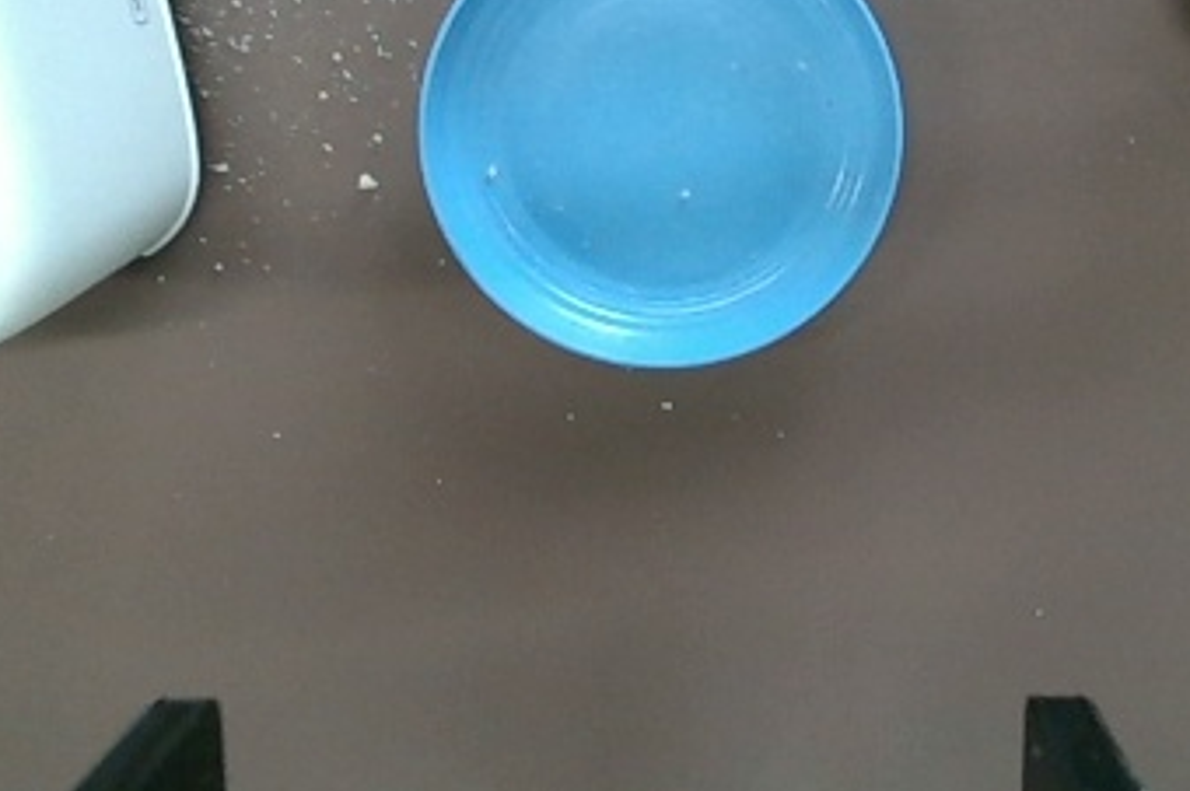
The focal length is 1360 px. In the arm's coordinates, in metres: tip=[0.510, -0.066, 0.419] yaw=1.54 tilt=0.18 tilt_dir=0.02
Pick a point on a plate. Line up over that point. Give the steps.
Plate: at (659, 78)
Going straight down, the gripper lands at: (679, 94)
Offset right in the picture ≈ -0.007 m
Offset up in the picture ≈ 0.007 m
Picture right, in the arm's axes = (cos(yaw), sin(yaw)) = (cos(1.54), sin(1.54)) = (0.031, 1.000)
Picture up, in the arm's axes = (-sin(yaw), cos(yaw)) = (-1.000, 0.031)
Move = offset right * picture right + offset up * picture up = -0.007 * (0.031, 1.000) + 0.007 * (-1.000, 0.031) = (-0.007, -0.007) m
Target = tip + move = (0.510, -0.066) + (-0.007, -0.007) = (0.503, -0.073) m
Length of the move = sqrt((-0.007)^2 + (-0.007)^2) = 0.010 m
Already lined up (within 0.02 m)? 0.010 < 0.02, so yes
